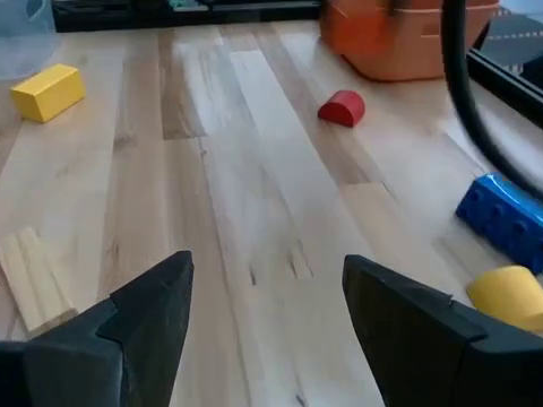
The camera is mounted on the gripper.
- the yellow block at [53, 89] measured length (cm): 6.7
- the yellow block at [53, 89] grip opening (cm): 4.0
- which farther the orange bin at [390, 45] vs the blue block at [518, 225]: orange bin
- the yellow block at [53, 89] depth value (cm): 34.5
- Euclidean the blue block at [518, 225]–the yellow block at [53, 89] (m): 0.387
